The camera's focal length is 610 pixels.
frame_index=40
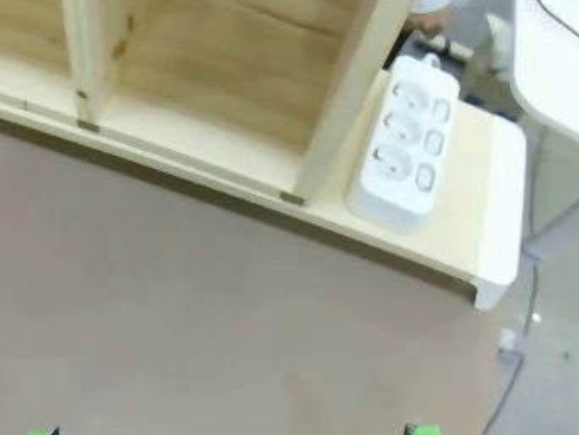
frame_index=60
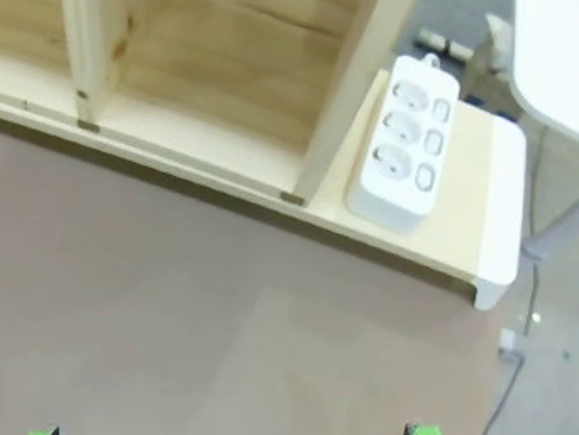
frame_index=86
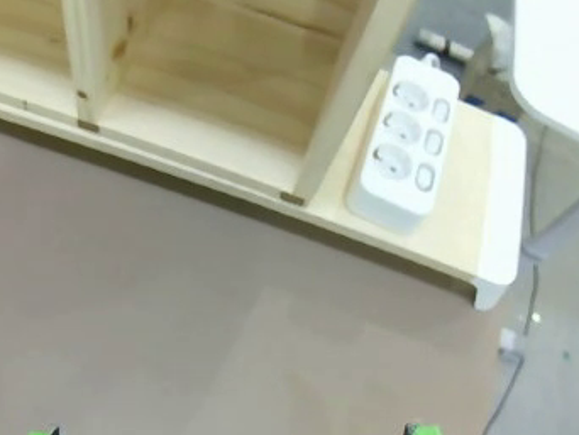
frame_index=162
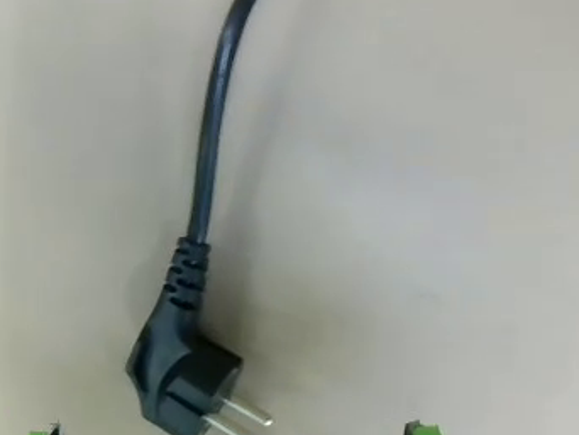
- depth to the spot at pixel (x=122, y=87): 20.9 centimetres
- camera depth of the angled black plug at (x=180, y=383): 19.1 centimetres
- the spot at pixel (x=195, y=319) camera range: 20.2 centimetres
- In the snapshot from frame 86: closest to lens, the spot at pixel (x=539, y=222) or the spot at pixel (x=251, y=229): the spot at pixel (x=251, y=229)
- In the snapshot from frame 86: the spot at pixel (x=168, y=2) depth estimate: 59.2 centimetres
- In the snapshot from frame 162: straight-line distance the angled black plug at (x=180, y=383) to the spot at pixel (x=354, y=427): 7.4 centimetres
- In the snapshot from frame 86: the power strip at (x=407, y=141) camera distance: 54.8 centimetres
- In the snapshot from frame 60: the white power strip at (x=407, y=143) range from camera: 54.6 centimetres
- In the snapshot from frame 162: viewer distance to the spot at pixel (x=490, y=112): 21.6 centimetres
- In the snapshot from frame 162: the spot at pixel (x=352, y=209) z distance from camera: 21.7 centimetres
